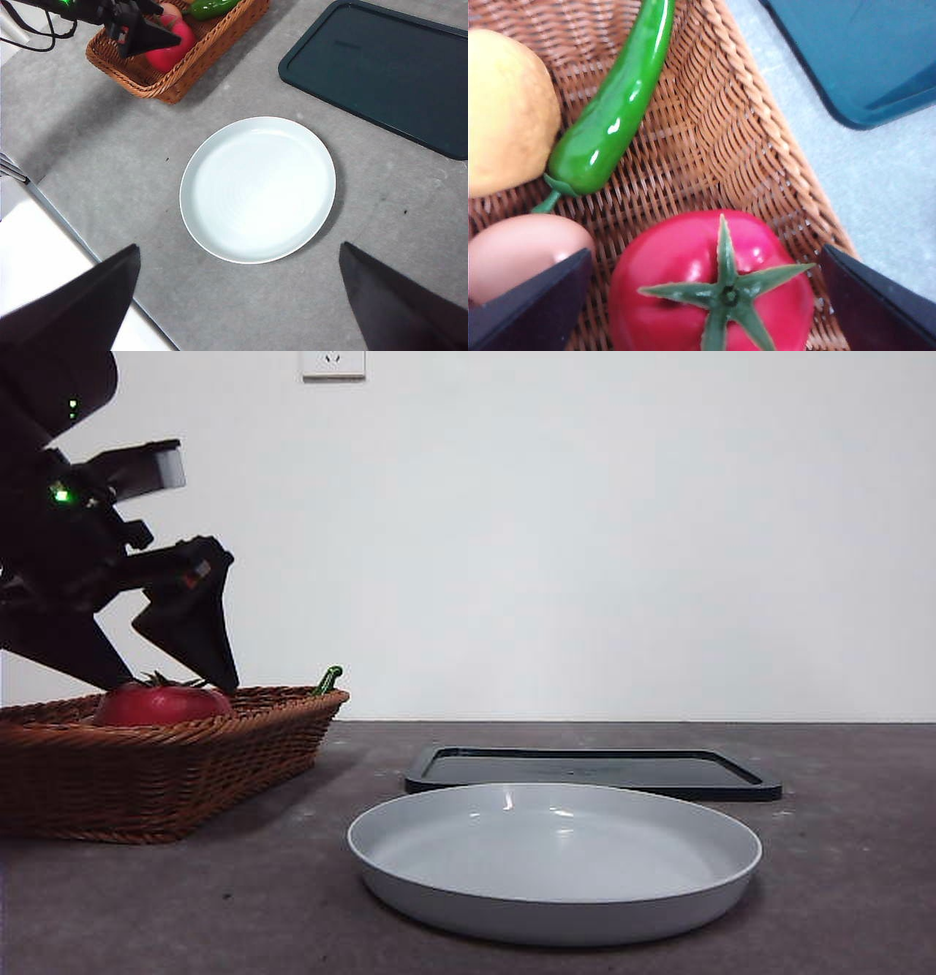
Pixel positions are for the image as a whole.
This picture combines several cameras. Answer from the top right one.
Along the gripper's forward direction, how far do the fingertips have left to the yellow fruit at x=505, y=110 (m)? 0.053 m
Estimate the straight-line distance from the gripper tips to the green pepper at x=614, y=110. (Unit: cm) 10.6 cm
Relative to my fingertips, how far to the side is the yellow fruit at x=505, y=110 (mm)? 97 mm left
